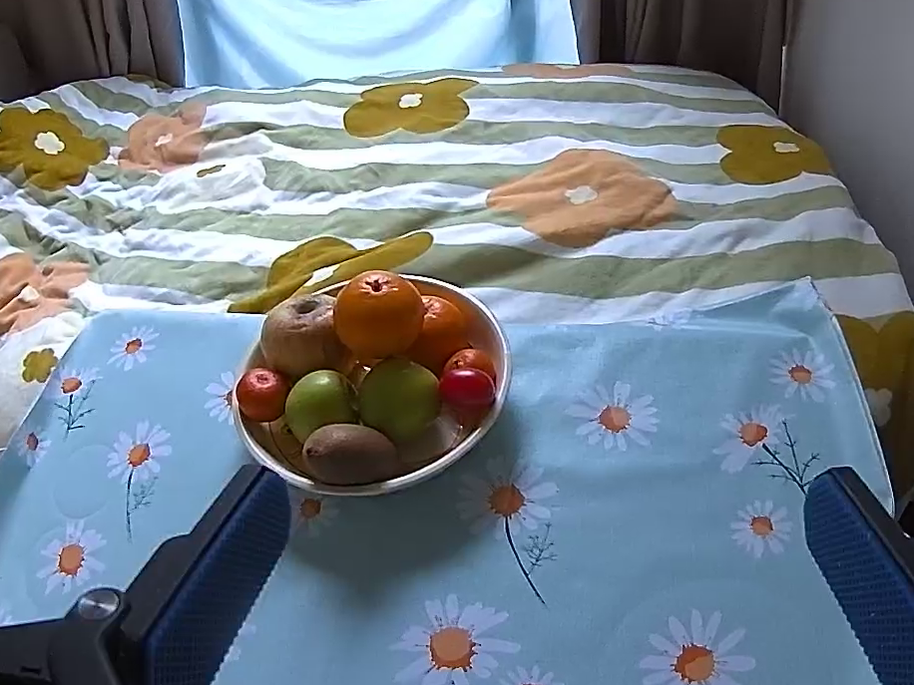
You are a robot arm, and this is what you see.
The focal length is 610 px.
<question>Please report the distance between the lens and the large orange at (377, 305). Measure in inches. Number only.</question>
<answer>14.7</answer>
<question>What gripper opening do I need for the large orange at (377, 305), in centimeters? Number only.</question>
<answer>5.9</answer>
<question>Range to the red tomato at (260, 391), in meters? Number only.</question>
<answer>0.374</answer>
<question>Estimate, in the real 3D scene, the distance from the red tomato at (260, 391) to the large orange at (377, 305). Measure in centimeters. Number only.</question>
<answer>10.1</answer>
